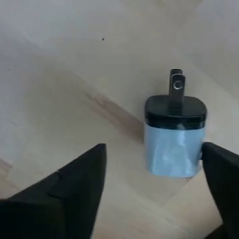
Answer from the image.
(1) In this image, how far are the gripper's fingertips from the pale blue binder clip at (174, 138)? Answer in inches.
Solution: 0.5 in
